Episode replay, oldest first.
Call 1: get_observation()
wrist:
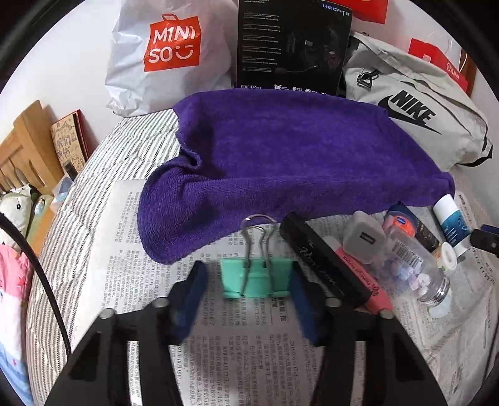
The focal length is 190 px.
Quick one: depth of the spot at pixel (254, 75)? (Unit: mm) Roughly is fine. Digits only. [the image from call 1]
288

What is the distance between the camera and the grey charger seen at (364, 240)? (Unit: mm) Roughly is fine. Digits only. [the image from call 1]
111

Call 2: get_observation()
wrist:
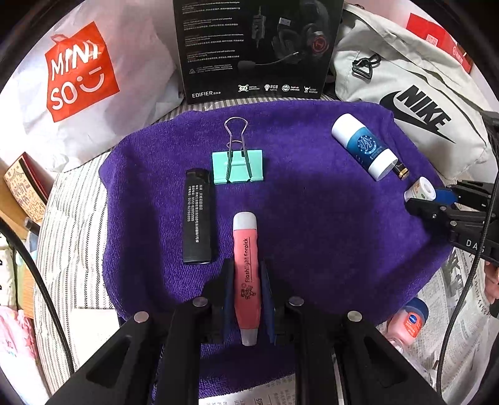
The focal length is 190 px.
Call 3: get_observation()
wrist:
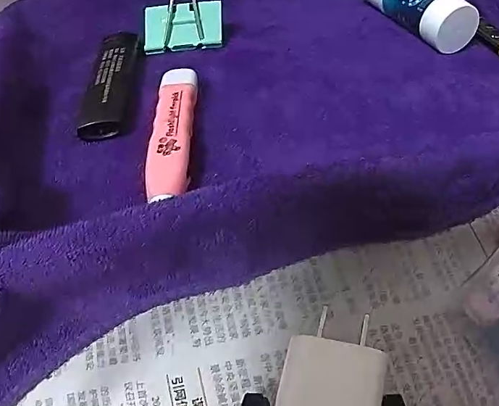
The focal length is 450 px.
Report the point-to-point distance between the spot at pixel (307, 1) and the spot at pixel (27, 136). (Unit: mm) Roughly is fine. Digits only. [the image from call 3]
188

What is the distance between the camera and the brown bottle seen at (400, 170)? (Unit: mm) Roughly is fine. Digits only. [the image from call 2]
168

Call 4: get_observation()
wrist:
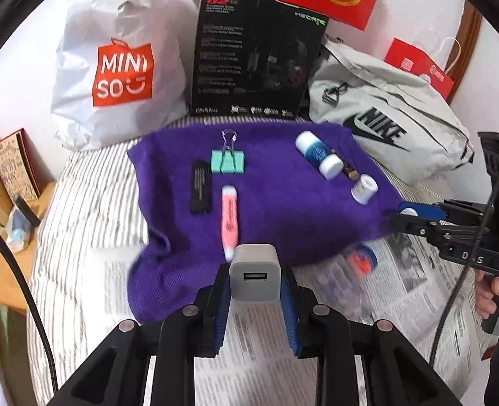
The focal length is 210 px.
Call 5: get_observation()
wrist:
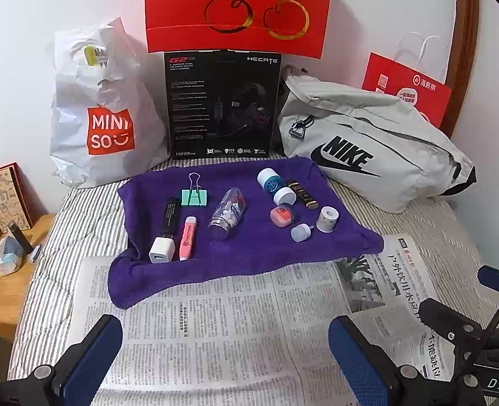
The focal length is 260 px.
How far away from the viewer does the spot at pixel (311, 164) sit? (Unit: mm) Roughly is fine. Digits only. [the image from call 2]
172

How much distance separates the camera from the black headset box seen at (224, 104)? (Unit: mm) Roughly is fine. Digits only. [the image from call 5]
465

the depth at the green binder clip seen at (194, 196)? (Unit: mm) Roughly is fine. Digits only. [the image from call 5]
412

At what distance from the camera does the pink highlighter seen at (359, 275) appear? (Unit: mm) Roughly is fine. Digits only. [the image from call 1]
110

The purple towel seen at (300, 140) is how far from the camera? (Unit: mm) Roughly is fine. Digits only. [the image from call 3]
183

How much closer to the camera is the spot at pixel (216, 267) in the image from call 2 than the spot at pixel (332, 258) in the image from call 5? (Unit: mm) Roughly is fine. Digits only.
228

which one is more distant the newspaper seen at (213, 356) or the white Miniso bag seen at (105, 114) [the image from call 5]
white Miniso bag

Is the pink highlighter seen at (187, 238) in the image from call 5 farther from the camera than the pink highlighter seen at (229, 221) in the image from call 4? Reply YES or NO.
YES

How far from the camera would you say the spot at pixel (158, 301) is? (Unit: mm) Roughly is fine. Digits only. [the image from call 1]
75

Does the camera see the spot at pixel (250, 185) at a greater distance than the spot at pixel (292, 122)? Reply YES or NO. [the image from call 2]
NO

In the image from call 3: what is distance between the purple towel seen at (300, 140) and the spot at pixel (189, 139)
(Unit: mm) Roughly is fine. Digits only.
46

